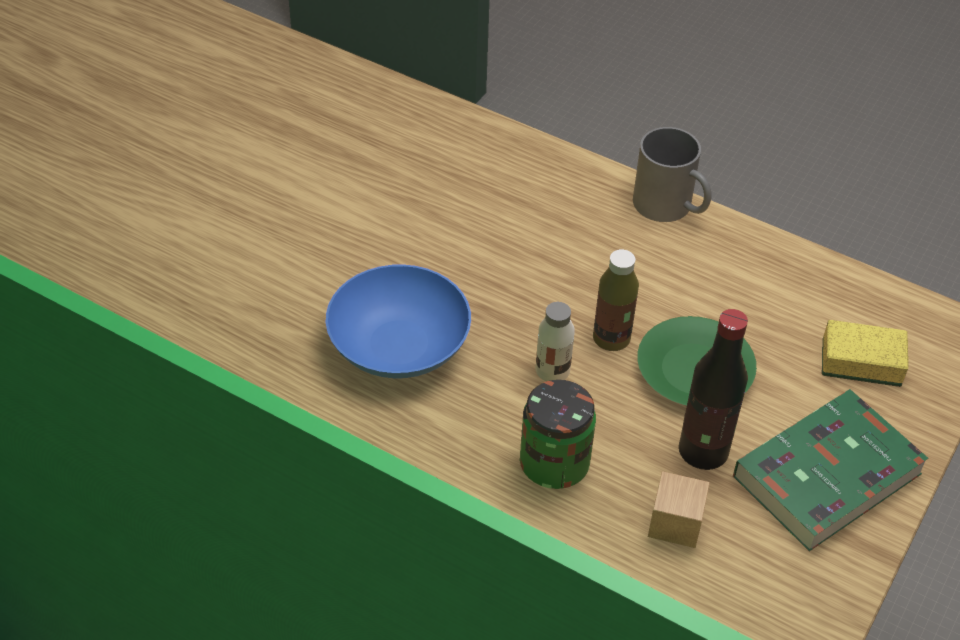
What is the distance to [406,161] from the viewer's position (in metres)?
2.062

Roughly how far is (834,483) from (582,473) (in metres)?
0.286

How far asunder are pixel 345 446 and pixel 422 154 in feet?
2.631

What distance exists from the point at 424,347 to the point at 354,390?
10.7 centimetres

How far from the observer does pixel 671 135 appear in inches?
77.89

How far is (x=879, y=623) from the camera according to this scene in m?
2.640

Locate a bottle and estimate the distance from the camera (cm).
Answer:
(616,302), 177.0 cm

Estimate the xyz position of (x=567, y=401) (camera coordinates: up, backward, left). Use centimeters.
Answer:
(-9.1, -164.2, -9.8)

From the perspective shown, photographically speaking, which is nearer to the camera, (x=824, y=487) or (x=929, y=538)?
(x=824, y=487)

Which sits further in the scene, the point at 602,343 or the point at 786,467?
the point at 602,343

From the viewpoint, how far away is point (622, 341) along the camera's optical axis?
1827 millimetres

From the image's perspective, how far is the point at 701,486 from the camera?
1.636 meters

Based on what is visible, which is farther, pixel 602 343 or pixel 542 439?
pixel 602 343

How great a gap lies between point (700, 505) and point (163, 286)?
0.748 metres

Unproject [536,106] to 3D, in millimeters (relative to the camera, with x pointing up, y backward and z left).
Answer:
(519, -3570, -137)

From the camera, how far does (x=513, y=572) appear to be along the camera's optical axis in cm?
132.8

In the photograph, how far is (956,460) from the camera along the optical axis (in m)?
2.887

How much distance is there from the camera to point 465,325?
1.808 m
